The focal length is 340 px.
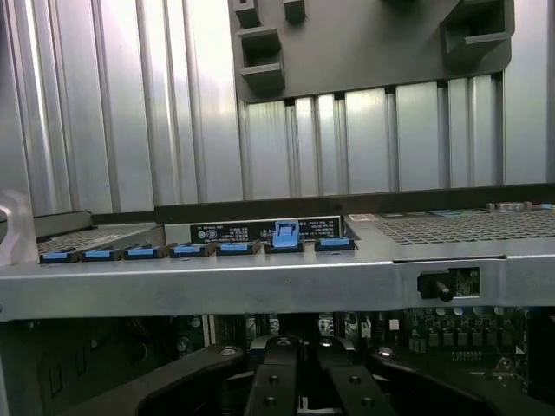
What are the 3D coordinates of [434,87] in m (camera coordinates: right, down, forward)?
(0.123, -0.098, 0.266)

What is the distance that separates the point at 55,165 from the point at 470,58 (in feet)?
1.156

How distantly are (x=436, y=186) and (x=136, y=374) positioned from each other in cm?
26.5

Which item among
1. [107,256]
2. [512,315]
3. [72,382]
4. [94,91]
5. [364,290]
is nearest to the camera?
[364,290]

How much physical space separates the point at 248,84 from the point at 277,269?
0.659 feet

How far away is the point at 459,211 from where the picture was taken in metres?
0.248

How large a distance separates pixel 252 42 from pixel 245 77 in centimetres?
2.4

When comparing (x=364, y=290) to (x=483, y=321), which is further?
(x=483, y=321)

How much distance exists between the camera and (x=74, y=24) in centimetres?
29.1

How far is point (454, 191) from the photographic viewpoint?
254 millimetres

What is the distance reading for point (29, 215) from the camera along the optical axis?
0.553ft

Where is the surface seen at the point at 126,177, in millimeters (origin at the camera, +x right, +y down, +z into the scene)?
(-132, -31, 298)

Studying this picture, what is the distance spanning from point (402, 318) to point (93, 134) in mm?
301

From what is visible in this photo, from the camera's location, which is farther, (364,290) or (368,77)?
(368,77)

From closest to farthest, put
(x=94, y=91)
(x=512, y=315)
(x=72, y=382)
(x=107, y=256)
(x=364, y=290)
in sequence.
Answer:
(x=364, y=290) → (x=107, y=256) → (x=72, y=382) → (x=512, y=315) → (x=94, y=91)

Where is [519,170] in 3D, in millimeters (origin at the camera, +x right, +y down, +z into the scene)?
(187, -32, 261)

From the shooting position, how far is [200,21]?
0.917 ft

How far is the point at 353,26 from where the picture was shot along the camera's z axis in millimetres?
263

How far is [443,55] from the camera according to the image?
0.842 ft

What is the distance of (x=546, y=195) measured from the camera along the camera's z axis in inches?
9.66

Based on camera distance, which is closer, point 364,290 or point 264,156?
point 364,290

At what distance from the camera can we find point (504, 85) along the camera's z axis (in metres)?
0.258

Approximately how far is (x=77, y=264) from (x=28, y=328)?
1.57 inches
